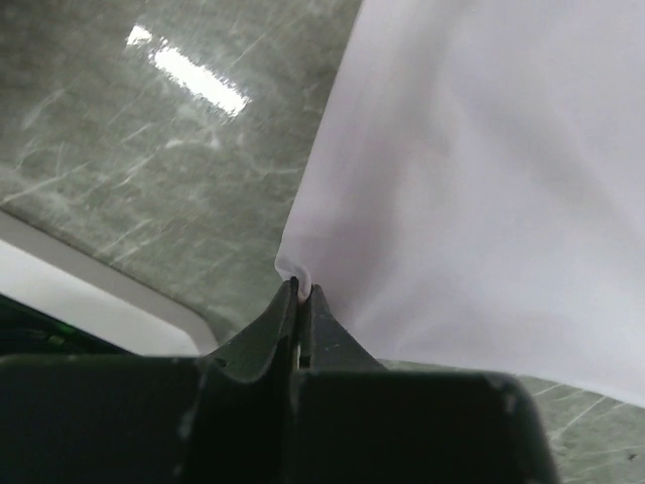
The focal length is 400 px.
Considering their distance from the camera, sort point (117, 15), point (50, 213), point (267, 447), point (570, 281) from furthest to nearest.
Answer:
point (570, 281) → point (50, 213) → point (117, 15) → point (267, 447)

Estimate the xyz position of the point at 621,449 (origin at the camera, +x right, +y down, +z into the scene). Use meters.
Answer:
(0.250, 0.170, 0.326)

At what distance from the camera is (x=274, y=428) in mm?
59

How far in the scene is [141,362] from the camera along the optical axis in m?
0.03

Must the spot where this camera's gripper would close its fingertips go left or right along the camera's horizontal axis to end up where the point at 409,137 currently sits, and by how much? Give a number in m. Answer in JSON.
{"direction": "right", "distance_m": 0.047}

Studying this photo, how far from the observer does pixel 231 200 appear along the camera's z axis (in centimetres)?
19.4

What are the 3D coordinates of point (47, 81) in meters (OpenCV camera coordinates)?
(-0.114, -0.068, 0.162)

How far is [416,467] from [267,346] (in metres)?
0.06

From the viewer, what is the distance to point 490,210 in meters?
0.20

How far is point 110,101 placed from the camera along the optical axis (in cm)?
16.8

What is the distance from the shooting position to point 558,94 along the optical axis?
17.6 cm

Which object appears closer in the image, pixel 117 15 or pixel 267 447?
pixel 267 447

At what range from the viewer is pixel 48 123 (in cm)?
17.1

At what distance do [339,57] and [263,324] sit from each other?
118 millimetres

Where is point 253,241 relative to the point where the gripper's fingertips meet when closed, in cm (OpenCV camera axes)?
(-2.9, -1.9, 5.8)

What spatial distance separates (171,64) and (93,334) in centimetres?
14.6

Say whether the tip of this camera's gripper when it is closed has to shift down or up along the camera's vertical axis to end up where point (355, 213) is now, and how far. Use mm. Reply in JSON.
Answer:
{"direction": "up", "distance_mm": 33}

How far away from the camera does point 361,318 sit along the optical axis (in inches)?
8.95

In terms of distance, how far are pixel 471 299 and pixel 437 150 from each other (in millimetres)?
94

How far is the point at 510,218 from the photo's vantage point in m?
0.21

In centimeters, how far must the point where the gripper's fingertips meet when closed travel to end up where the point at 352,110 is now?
8.5

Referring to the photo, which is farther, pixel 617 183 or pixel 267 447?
pixel 617 183

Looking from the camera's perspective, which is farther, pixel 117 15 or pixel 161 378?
pixel 117 15

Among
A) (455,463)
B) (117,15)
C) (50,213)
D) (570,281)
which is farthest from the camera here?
(570,281)

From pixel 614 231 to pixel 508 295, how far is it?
2.57 inches

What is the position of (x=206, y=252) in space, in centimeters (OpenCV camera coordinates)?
(-6.1, 0.4, 20.9)
